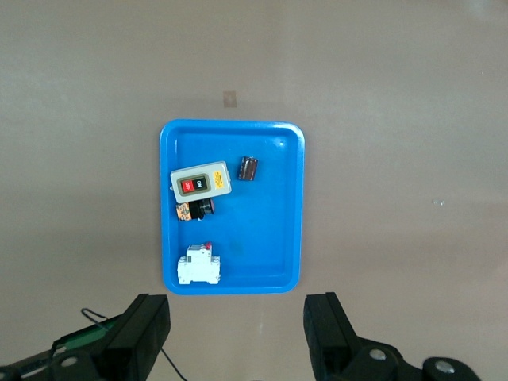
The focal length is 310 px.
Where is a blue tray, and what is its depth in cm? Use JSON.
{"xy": [252, 230], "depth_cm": 61.4}
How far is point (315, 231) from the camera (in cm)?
62.6
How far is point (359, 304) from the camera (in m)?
0.658
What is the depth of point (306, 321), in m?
0.150
